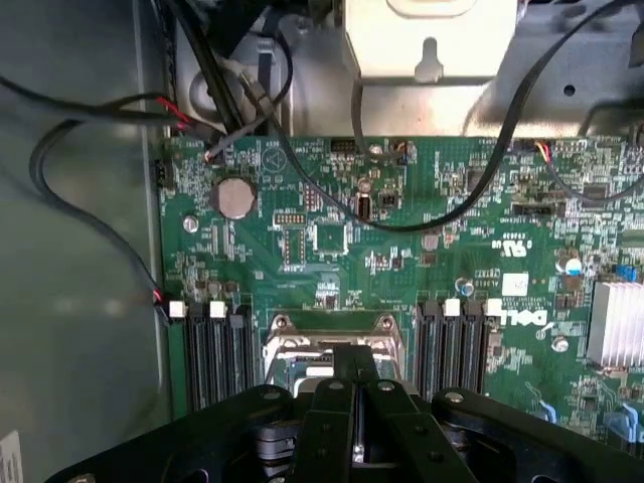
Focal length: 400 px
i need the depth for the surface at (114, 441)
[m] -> 0.170m
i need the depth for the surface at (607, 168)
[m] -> 0.194m
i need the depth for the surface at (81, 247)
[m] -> 0.146m
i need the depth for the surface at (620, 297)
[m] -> 0.192m
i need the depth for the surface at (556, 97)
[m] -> 0.202m
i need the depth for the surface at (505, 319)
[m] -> 0.209m
